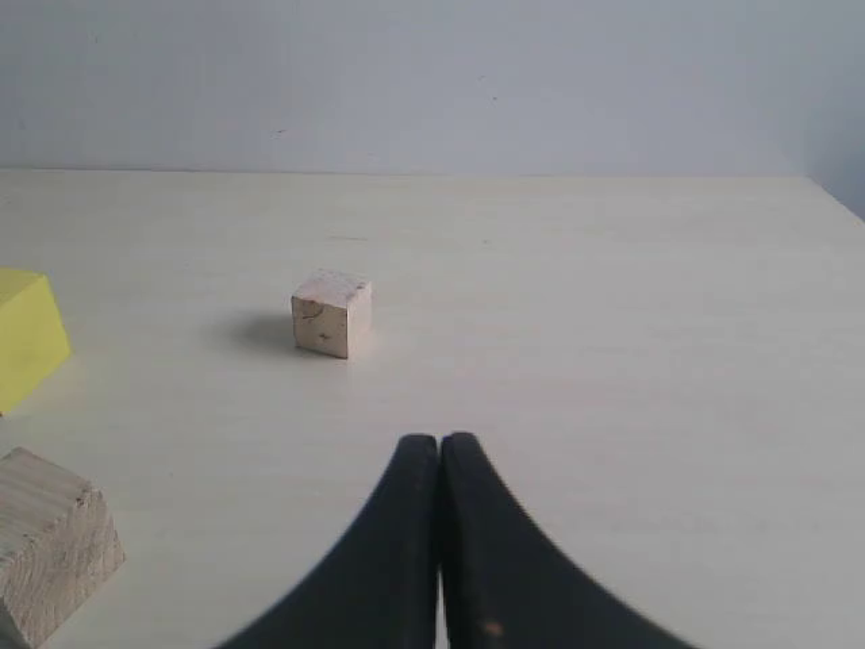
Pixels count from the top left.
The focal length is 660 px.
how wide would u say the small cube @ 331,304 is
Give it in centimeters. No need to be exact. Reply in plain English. From the image, the width of the small cube @ 331,304 is estimated at 5 centimeters.
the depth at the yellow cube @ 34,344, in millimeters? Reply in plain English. From the lens, the yellow cube @ 34,344 is about 401 millimeters away.
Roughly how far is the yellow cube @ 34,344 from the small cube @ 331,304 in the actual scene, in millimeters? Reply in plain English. Straight-line distance, the yellow cube @ 34,344 to the small cube @ 331,304: 176 millimeters.
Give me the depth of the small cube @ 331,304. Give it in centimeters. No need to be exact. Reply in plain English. Measured from the camera, the small cube @ 331,304 is 42 centimeters away.
